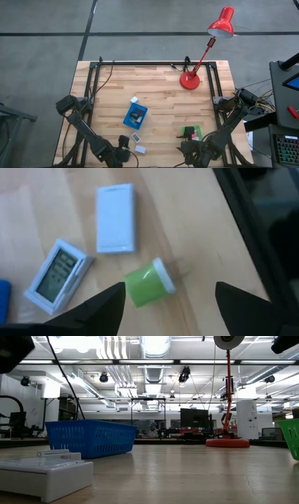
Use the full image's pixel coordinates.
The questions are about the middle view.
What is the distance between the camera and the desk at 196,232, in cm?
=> 15.0 cm
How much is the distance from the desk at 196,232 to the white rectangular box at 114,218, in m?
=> 0.073 m
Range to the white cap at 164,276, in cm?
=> 12.4 cm
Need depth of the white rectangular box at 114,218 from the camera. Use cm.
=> 14.4 cm
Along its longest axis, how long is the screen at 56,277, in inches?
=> 1.8 in
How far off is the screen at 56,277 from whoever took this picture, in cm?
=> 14.9 cm
